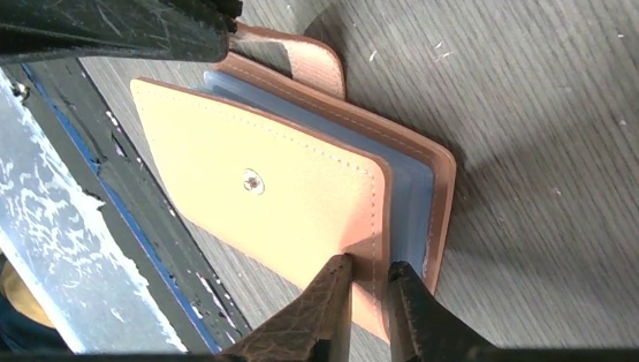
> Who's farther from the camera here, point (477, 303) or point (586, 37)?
point (477, 303)
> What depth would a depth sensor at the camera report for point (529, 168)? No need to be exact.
12 cm
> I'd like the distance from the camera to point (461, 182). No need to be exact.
14 cm
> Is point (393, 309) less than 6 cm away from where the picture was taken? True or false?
false
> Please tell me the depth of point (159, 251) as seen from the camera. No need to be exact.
32 cm
